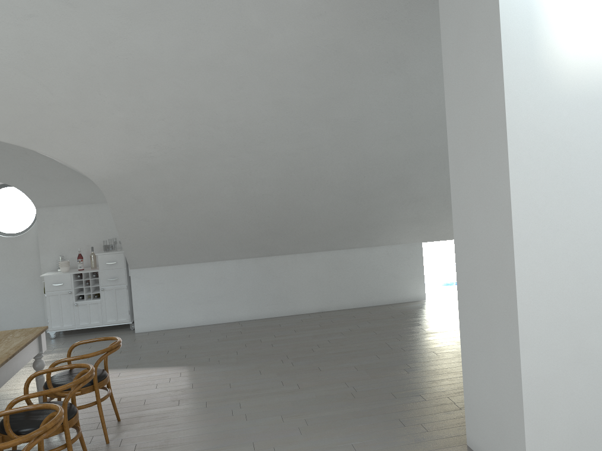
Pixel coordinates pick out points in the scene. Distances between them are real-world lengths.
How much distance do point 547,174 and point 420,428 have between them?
213 cm

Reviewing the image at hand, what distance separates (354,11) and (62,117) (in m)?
2.87

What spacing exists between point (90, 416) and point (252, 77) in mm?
3360

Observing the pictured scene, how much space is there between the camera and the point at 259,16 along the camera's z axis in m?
4.38

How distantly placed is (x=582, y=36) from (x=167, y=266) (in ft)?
19.7

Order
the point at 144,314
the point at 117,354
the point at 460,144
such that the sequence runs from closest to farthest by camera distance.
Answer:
the point at 460,144 → the point at 117,354 → the point at 144,314

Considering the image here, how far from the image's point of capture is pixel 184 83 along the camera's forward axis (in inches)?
190

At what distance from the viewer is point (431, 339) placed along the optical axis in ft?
20.2

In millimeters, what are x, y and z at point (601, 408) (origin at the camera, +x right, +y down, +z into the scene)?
(1704, 1037, 3020)

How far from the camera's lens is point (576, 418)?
2.99 metres

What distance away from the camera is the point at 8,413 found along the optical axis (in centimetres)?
299

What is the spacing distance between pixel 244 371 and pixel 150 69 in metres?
3.13

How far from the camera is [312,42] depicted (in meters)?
4.70

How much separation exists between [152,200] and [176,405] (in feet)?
8.20

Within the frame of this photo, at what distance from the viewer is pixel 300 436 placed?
3.96m

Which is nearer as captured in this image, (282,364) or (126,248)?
(282,364)

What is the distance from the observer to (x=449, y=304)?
7856 mm

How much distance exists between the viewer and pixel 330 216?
7151 mm

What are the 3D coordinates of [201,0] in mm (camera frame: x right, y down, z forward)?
(-798, -1805, 4170)

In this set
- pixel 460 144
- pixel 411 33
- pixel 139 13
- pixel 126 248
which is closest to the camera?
pixel 460 144

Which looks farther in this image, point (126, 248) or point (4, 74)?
point (126, 248)

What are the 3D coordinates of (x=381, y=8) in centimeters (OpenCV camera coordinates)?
(70, -188, 451)
